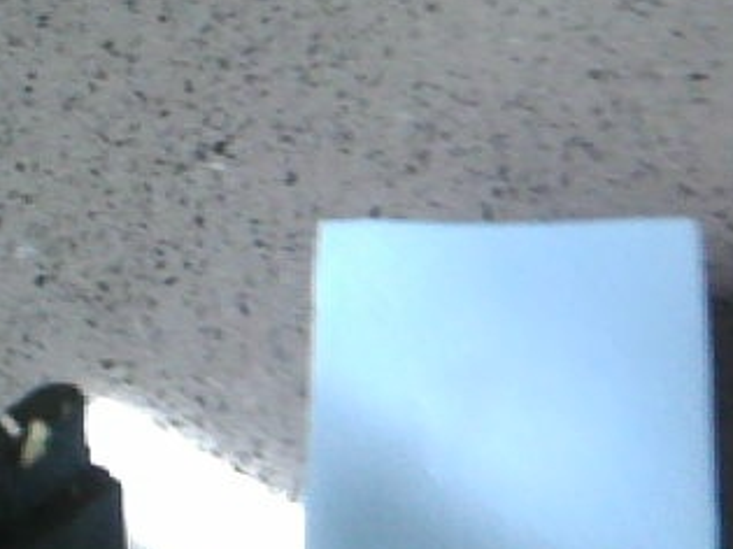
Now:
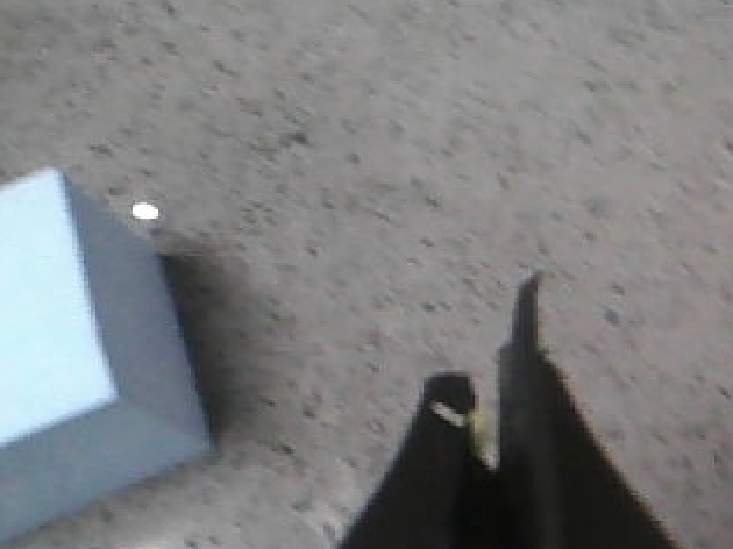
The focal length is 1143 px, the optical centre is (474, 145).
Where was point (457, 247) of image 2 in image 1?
hidden
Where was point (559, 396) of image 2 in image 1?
on the gripper
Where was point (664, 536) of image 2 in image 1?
on the gripper
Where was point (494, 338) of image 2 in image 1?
hidden
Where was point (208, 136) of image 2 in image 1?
[99, 146]
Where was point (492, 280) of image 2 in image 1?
hidden
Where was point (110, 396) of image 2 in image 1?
out of view
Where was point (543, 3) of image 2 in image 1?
out of view
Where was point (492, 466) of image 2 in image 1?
on the gripper
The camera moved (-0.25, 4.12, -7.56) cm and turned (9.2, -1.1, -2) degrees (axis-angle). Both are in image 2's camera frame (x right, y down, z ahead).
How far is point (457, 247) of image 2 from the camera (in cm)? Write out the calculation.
Match in image 1: hidden, so can't triangulate
Depth by eye ~ 30.4 cm
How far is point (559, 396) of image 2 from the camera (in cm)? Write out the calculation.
Match in image 1: it moves with the camera, so can't triangulate
Depth by eye ~ 10.5 cm
